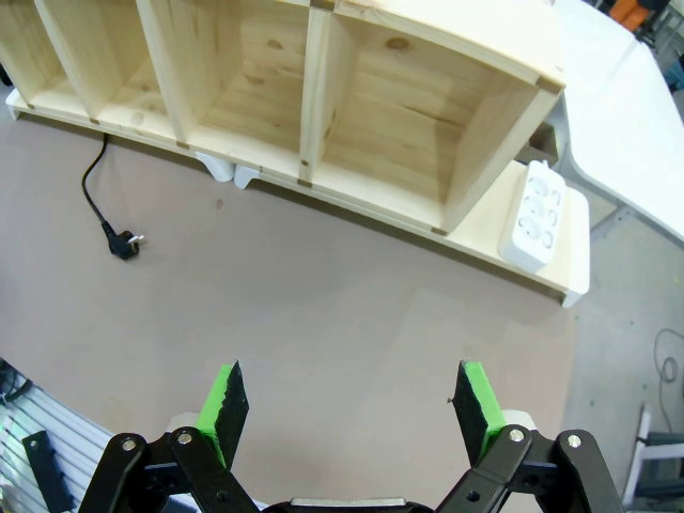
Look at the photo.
camera-to-pixel (x=360, y=97) distance = 56.5 cm
pixel (x=647, y=379) distance to camera = 149.2 cm
true distance pixel (x=647, y=379) to pixel (x=581, y=161) = 153.4 cm
lens-to-pixel (x=480, y=227) distance = 52.8 cm
distance camera to pixel (x=581, y=161) = 71.6 cm
pixel (x=55, y=371) vs pixel (x=628, y=297) farther = pixel (x=628, y=297)
pixel (x=131, y=254) depth from viewpoint = 48.9 cm
distance between pixel (x=480, y=227) and pixel (x=131, y=254) = 49.4 cm
